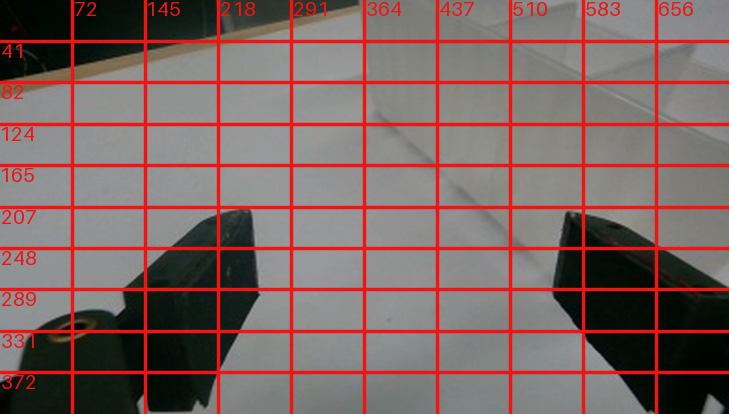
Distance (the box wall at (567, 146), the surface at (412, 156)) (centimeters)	12
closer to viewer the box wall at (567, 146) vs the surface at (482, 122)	box wall at (567, 146)
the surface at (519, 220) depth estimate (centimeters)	19
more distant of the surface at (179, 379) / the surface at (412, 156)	surface at (412, 156)
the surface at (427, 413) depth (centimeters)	14
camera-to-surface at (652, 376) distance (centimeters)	7
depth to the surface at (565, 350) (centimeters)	16
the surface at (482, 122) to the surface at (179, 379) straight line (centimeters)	16
